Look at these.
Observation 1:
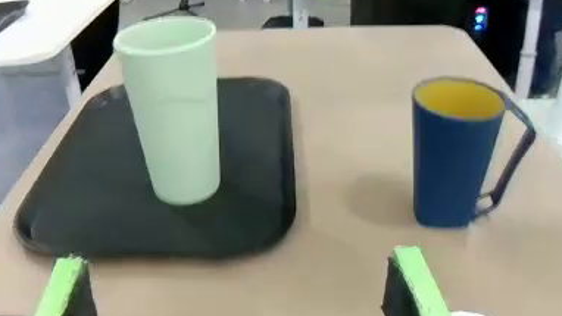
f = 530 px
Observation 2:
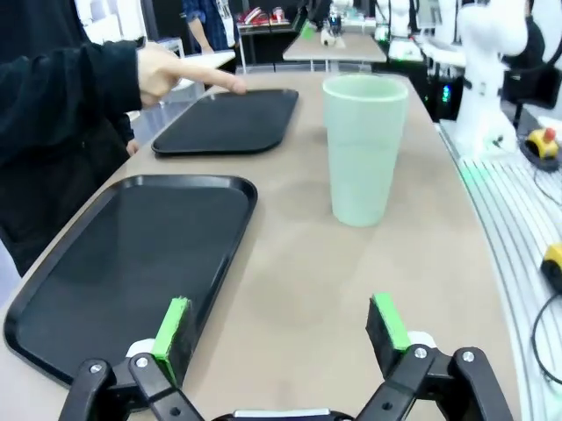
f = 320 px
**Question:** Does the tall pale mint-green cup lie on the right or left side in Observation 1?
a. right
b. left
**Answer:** b

